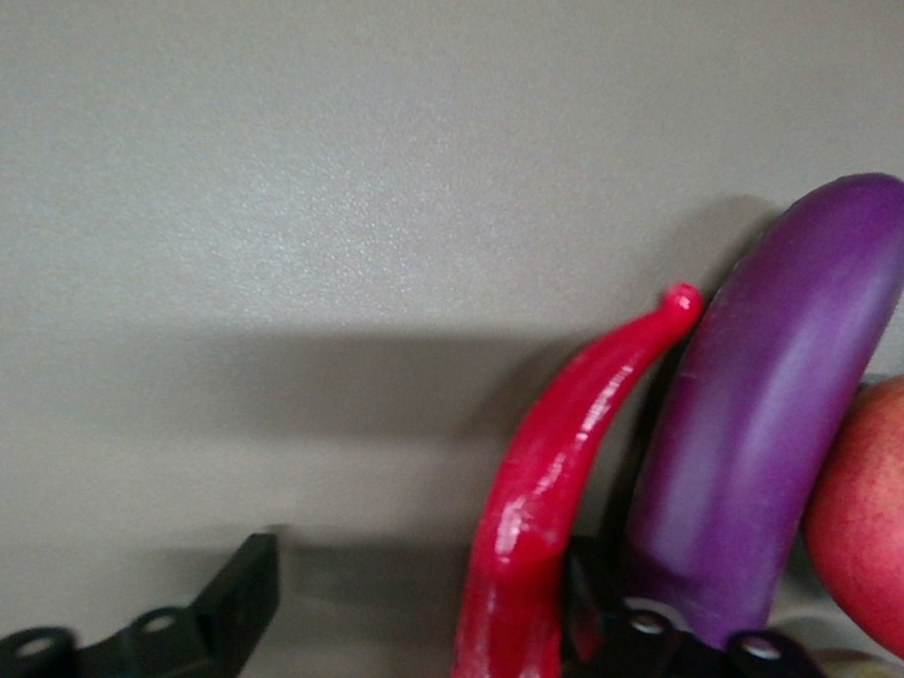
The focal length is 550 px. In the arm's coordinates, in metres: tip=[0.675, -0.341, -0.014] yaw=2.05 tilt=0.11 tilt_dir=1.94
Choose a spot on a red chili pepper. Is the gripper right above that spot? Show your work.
Red chili pepper: pixel (510, 622)
Spot straight below the gripper: (422, 552)
Gap right in the image ≈ 0.019 m
Gap up in the image ≈ -0.002 m
Image right, in the arm's axes = (cos(yaw), sin(yaw)) = (cos(2.05), sin(2.05)) = (-0.461, 0.887)
Image up, in the arm's axes = (-sin(yaw), cos(yaw)) = (-0.887, -0.461)
Move = gap right × image right + gap up × image up = 0.019 × (-0.461, 0.887) + (-0.002) × (-0.887, -0.461) = (-0.007, 0.018) m
Target = tip + move = (0.675, -0.341) + (-0.007, 0.018) = (0.668, -0.323) m
Distance to move = √((-0.007)² + 0.018²) = 0.019 m
Lined up (within 0.02 m)? 0.019 < 0.02, so yes
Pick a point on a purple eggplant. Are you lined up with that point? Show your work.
Purple eggplant: pixel (783, 345)
Spot straight below the gripper: (422, 552)
Gap right in the image ≈ 0.084 m
Gap up in the image ≈ 0.064 m
Image right, in the arm's axes = (cos(yaw), sin(yaw)) = (cos(2.05), sin(2.05)) = (-0.461, 0.887)
Image up, in the arm's axes = (-sin(yaw), cos(yaw)) = (-0.887, -0.461)
Move = gap right × image right + gap up × image up = 0.084 × (-0.461, 0.887) + 0.064 × (-0.887, -0.461) = (-0.095, 0.045) m
Target = tip + move = (0.675, -0.341) + (-0.095, 0.045) = (0.580, -0.296) m
Distance to move = √((-0.095)² + 0.045²) = 0.105 m
Lined up (within 0.02 m)? 0.105 ≥ 0.02, so no
